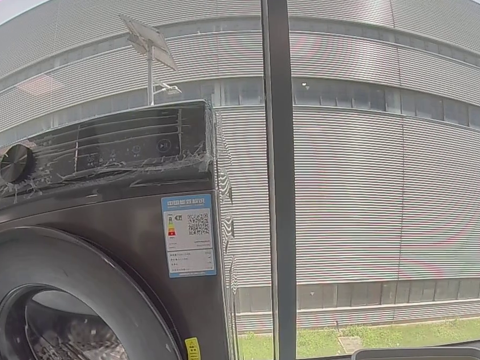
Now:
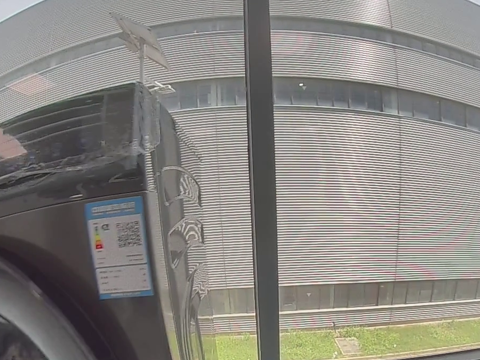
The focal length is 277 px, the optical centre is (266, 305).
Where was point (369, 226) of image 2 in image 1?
[377, 225]
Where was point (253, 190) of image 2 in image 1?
[272, 187]
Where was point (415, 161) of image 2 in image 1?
[419, 164]
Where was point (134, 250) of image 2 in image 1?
[202, 237]
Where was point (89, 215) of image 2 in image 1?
[164, 207]
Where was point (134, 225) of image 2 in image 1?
[203, 217]
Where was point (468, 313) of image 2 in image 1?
[469, 306]
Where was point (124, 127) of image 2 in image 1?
[198, 137]
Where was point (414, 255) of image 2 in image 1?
[419, 251]
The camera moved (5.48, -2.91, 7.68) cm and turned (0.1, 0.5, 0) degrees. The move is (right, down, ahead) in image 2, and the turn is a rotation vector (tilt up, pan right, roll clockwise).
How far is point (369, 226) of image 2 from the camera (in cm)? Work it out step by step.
Same point in image 1: (377, 225)
Lens distortion: too large to triangulate
Depth by eye ≈ 95.1 cm
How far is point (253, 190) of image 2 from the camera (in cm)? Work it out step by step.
Same point in image 1: (272, 187)
Lens distortion: too large to triangulate
Depth by eye ≈ 75.3 cm
